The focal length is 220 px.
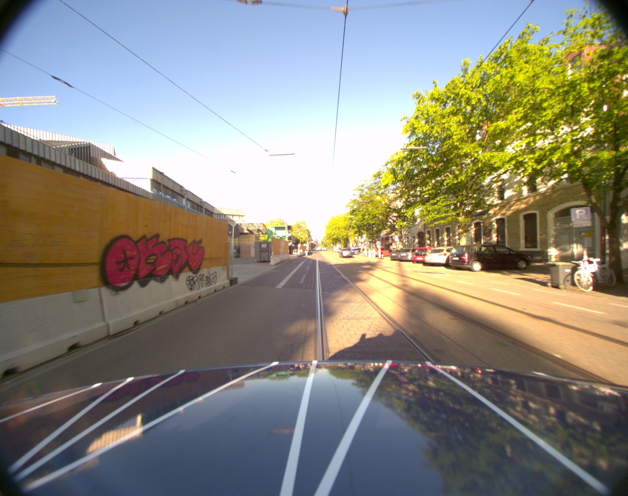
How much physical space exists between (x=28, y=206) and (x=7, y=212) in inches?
9.7

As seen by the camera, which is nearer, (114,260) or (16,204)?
(16,204)

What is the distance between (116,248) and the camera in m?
4.75

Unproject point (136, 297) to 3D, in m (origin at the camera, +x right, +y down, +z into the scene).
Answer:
(-4.22, 1.10, 5.20)

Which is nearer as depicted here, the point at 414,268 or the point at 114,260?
the point at 114,260

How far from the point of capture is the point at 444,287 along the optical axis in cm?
854

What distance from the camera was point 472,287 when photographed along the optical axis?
28.0 feet

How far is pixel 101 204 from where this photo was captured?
4.36 metres

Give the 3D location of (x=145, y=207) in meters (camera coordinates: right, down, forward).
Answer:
(-4.20, -1.07, 5.46)

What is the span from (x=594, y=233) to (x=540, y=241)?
2.94 meters

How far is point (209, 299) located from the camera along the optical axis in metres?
8.36

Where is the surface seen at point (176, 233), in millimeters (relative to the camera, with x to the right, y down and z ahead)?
(-4202, -509, 6701)

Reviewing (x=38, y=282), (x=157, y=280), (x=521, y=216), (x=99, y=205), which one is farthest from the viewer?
(x=521, y=216)

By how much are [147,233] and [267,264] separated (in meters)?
20.1

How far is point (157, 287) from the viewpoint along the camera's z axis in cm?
592

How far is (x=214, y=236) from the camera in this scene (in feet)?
29.5

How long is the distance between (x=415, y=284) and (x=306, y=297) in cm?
483

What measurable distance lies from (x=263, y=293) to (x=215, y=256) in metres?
2.55

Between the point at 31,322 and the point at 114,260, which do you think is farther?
the point at 114,260

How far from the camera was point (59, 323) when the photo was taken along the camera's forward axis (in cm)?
368

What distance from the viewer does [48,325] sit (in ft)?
11.5

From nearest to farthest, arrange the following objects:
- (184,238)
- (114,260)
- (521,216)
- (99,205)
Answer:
(99,205) < (114,260) < (184,238) < (521,216)

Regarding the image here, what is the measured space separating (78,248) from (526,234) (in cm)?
2298
